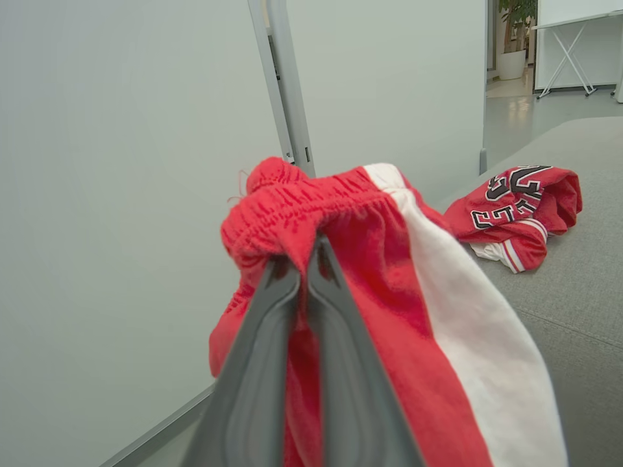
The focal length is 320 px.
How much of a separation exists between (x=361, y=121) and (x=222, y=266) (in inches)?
19.36

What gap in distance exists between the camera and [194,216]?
57.4 centimetres

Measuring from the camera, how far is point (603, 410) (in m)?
0.34

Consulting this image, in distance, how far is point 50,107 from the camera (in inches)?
15.64

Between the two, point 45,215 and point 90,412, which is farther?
point 90,412

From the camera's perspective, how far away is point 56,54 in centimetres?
38.6

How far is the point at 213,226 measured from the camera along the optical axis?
0.60m

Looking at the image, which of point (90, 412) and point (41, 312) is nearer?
point (41, 312)

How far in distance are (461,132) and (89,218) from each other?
3.759ft

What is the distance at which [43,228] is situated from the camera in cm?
42.2

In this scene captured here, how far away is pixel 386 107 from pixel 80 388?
2.950ft

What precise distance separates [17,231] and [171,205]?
0.22m

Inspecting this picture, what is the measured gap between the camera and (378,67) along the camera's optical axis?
2.606ft

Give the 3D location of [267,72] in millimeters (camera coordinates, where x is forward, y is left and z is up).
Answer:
(611, 85, 316)

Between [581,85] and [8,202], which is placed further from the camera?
[581,85]

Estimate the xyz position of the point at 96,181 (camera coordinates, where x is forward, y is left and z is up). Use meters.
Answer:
(0.455, 0.323, 0.078)

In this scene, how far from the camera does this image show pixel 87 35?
15.90 inches
